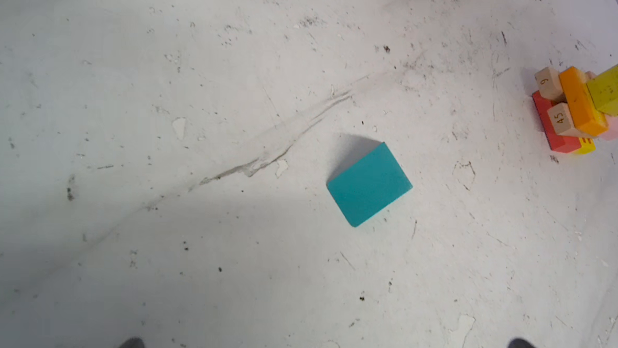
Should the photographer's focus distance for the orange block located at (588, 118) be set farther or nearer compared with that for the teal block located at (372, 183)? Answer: farther
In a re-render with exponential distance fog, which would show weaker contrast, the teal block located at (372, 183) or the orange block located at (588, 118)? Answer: the orange block
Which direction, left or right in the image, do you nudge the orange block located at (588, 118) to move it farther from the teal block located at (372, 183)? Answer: right
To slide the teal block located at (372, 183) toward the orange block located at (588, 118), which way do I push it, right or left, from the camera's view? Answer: right
